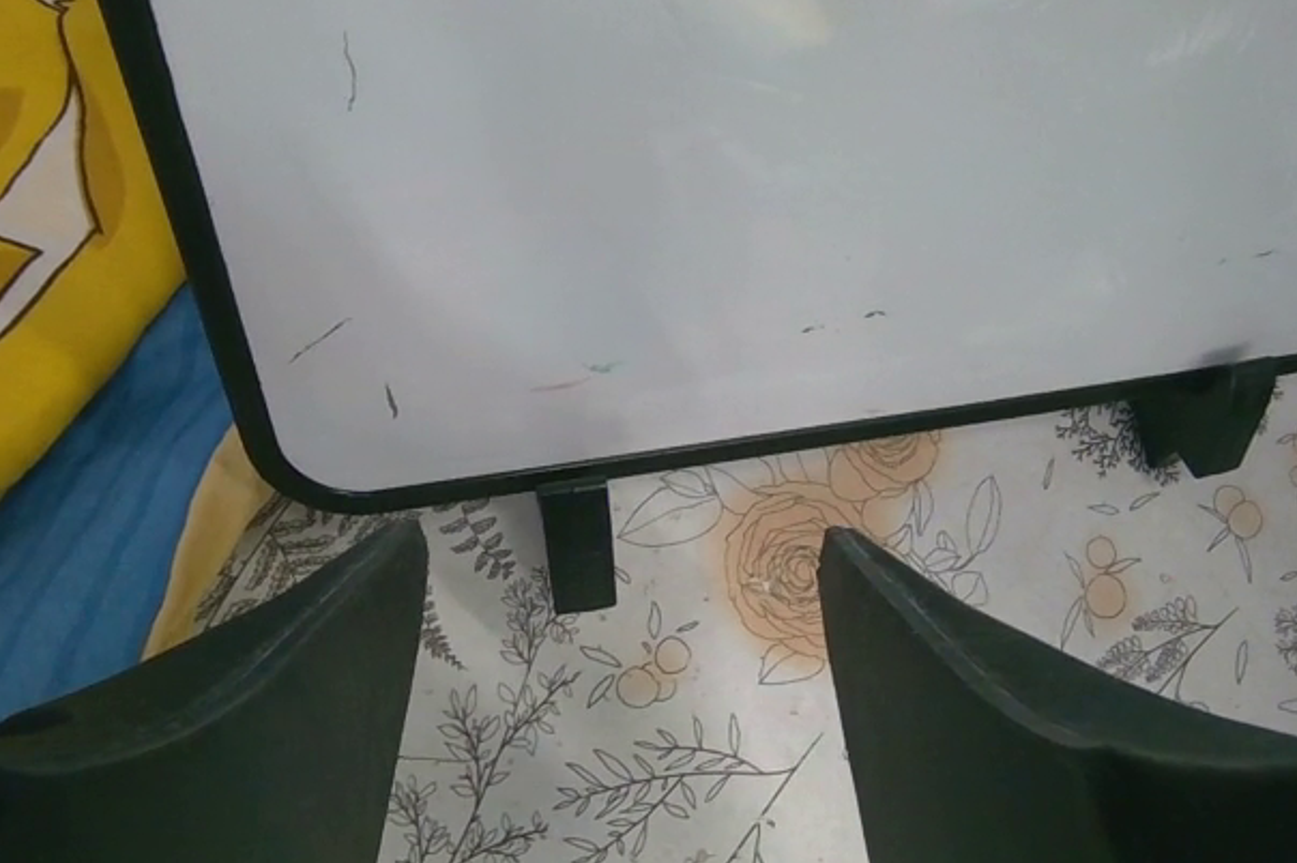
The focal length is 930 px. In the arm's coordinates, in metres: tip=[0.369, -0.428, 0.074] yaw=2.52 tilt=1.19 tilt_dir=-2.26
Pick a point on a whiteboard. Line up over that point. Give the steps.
Whiteboard: at (683, 174)
Going straight down, the gripper lands at: (595, 587)
Error right in the picture ~ 0.008 m
Error up in the picture ~ 0.060 m
Picture right, in the arm's axes = (cos(yaw), sin(yaw)) = (cos(2.52), sin(2.52)) = (-0.813, 0.582)
Picture up, in the arm's axes = (-sin(yaw), cos(yaw)) = (-0.582, -0.813)
Move = error right * picture right + error up * picture up = 0.008 * (-0.813, 0.582) + 0.060 * (-0.582, -0.813) = (-0.041, -0.044) m
Target = tip + move = (0.369, -0.428) + (-0.041, -0.044) = (0.328, -0.472) m
Distance to move = sqrt((-0.041)**2 + (-0.044)**2) = 0.060 m
Lined up already (within 0.02 m)? 0.060 >= 0.02, so no
